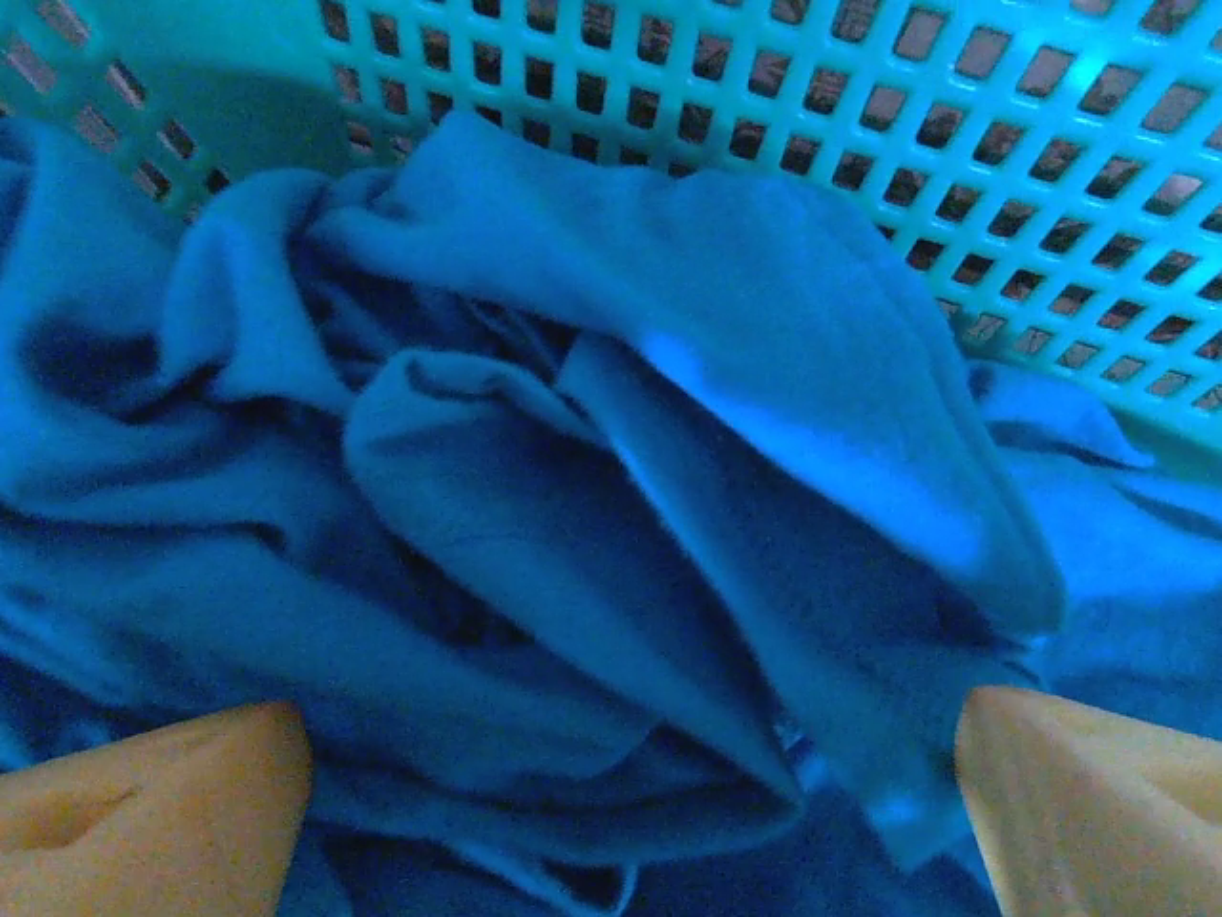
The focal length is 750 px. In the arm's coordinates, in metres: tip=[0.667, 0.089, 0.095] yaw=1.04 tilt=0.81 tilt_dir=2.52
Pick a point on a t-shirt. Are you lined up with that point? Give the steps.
T-shirt: pixel (669, 478)
Going straight down, the gripper lands at: (631, 731)
Offset right in the image ~ 0.002 m
Offset up in the image ~ 0.026 m
Image right, in the arm's axes = (cos(yaw), sin(yaw)) = (cos(1.04), sin(1.04)) = (0.506, 0.862)
Image up, in the arm's axes = (-sin(yaw), cos(yaw)) = (-0.862, 0.506)
Move = offset right * image right + offset up * image up = 0.002 * (0.506, 0.862) + 0.026 * (-0.862, 0.506) = (-0.021, 0.015) m
Goal = tip + move = (0.667, 0.089) + (-0.021, 0.015) = (0.646, 0.104) m
Length of the move = sqrt((-0.021)**2 + 0.015**2) = 0.026 m
Lined up (within 0.02 m)? 0.026 >= 0.02, so no
